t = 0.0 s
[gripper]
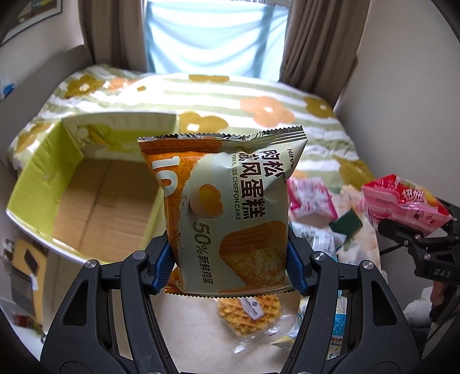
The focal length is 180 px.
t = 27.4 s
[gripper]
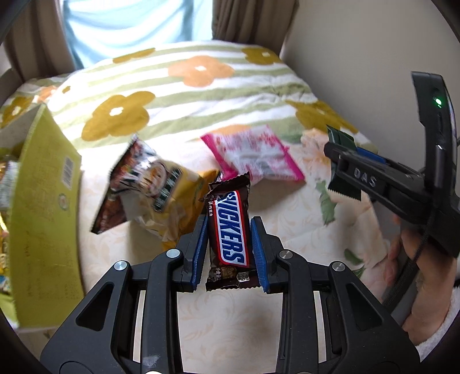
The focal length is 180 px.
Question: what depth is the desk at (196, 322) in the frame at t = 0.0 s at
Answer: 19.7 centimetres

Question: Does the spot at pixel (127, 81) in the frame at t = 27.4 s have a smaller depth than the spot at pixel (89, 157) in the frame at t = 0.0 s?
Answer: No

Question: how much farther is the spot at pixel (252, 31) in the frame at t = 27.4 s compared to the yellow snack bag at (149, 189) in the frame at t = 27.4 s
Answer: 80.8 centimetres

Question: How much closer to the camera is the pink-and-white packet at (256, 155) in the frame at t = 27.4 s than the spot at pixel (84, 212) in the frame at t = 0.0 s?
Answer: 3.5 centimetres

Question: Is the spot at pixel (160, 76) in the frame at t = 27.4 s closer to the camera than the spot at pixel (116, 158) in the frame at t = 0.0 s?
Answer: No

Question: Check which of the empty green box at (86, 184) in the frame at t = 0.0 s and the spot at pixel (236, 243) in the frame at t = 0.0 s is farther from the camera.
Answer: The empty green box at (86, 184) in the frame at t = 0.0 s

